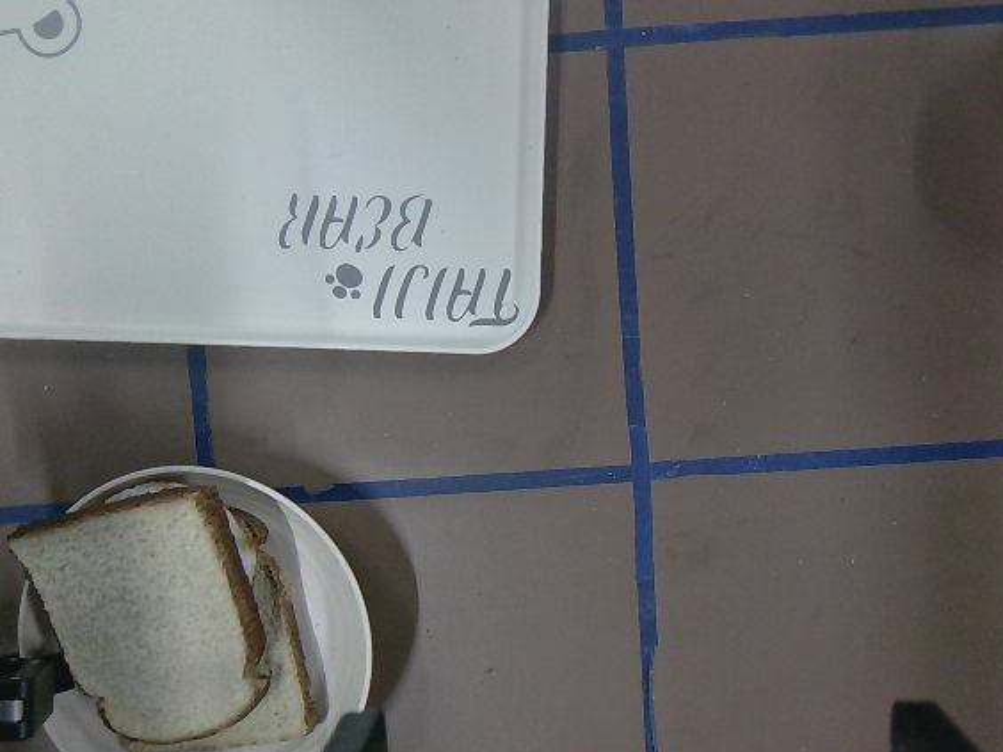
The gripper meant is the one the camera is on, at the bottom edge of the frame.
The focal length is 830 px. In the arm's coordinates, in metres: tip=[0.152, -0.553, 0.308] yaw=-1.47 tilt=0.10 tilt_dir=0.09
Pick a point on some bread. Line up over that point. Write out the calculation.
Bread: pixel (139, 582)
Spot straight below the gripper: (596, 521)
Error right in the picture ≈ -0.238 m
Error up in the picture ≈ -0.020 m
Picture right, in the arm's axes = (cos(yaw), sin(yaw)) = (cos(-1.47), sin(-1.47)) = (0.101, -0.995)
Picture up, in the arm's axes = (-sin(yaw), cos(yaw)) = (0.995, 0.101)
Move = error right * picture right + error up * picture up = -0.238 * (0.101, -0.995) + (-0.020) * (0.995, 0.101) = (-0.044, 0.235) m
Goal = tip + move = (0.152, -0.553) + (-0.044, 0.235) = (0.108, -0.318) m
Distance to move = sqrt((-0.044)^2 + 0.235^2) = 0.239 m
Lined up before moving (within 0.02 m)? 0.239 >= 0.02, so no
